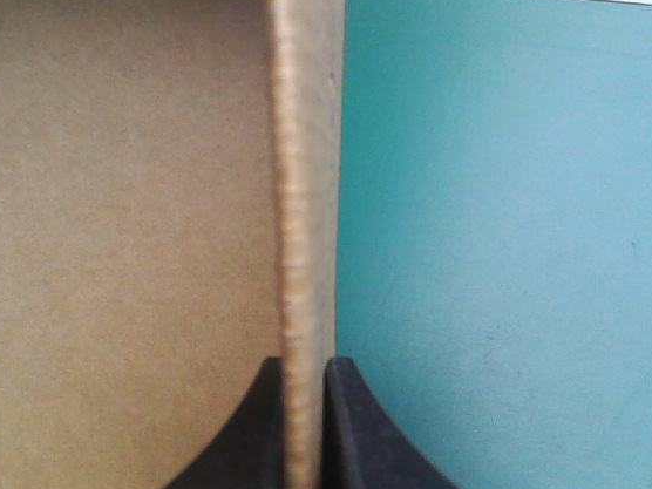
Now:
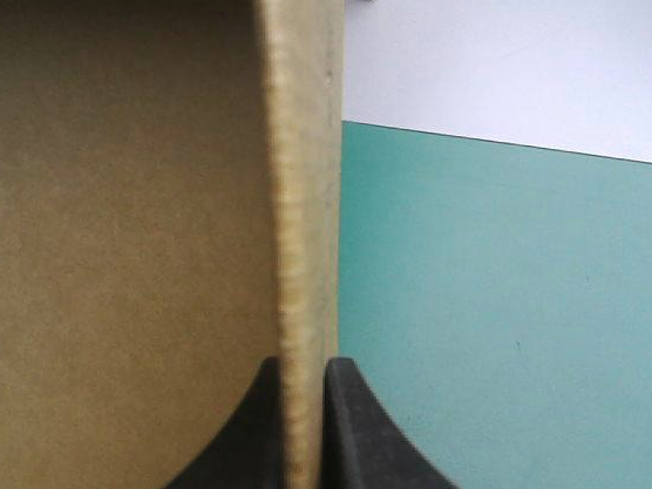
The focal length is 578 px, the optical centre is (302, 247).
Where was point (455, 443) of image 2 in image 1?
[550, 354]
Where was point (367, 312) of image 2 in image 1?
[449, 210]
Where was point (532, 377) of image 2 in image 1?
[647, 281]
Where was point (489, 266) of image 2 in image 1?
[599, 153]
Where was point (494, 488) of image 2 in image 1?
[595, 403]
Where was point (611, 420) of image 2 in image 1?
out of view
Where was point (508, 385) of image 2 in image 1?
[616, 290]
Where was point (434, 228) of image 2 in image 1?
[531, 109]
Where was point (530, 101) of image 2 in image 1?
out of view
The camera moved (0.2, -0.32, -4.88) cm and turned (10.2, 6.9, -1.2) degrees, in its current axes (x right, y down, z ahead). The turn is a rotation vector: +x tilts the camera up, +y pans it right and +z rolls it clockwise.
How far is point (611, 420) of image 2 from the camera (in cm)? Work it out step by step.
Same point in image 1: out of view, so can't triangulate
Depth: about 42.7 cm
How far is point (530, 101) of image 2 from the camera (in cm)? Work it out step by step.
Same point in image 1: out of view, so can't triangulate
Depth: about 58.1 cm
